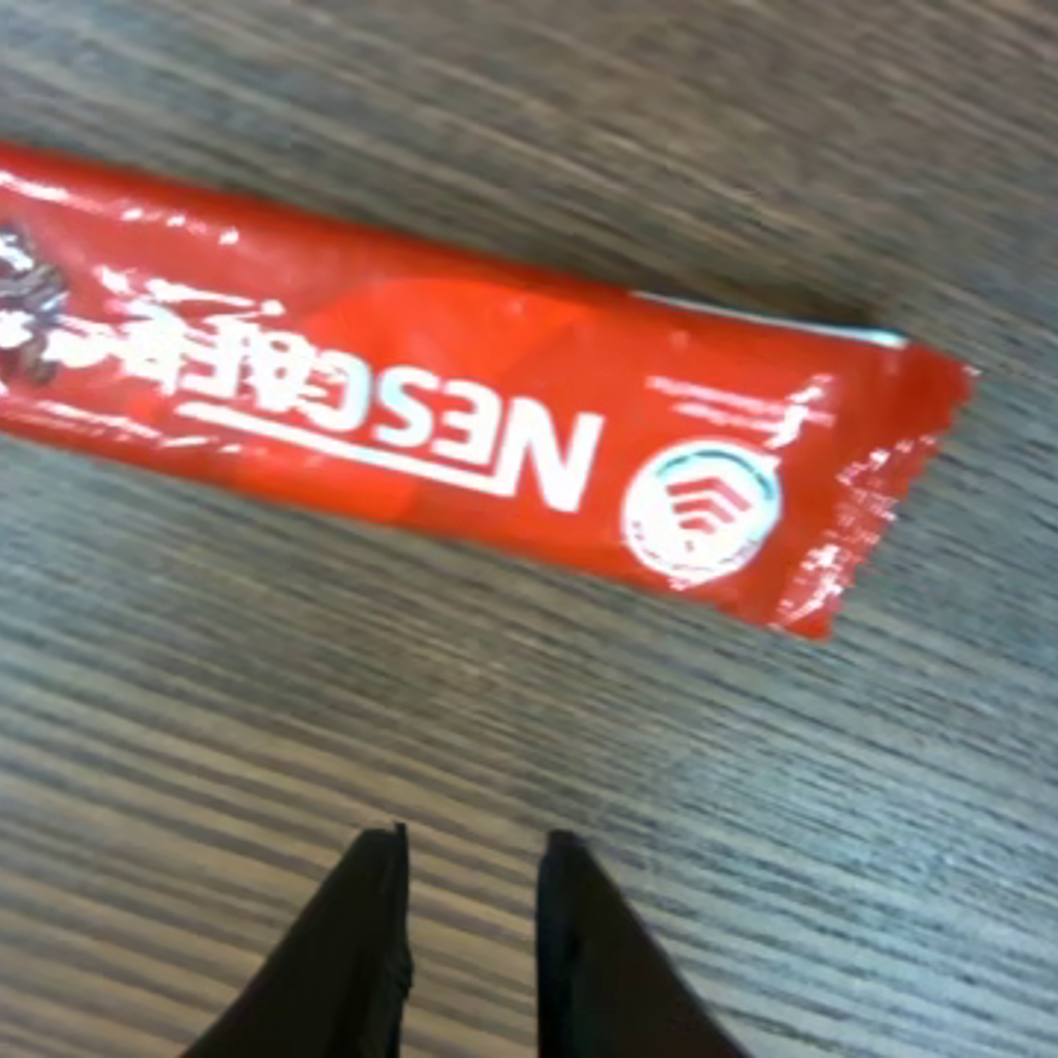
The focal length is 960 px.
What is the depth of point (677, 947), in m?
0.131
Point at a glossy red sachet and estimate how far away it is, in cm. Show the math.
Location: (312, 362)
Edges: (194, 477), (257, 199)
Apparent span = sqrt((257 - 194)^2 + (477 - 199)^2) = 285 px
Physical span ≈ 3.0 cm
Distance = focal length * physical span / apparent span = 960 * 3.0 / 285 = 10.1 cm
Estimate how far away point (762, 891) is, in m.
0.125
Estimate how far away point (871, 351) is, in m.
0.090
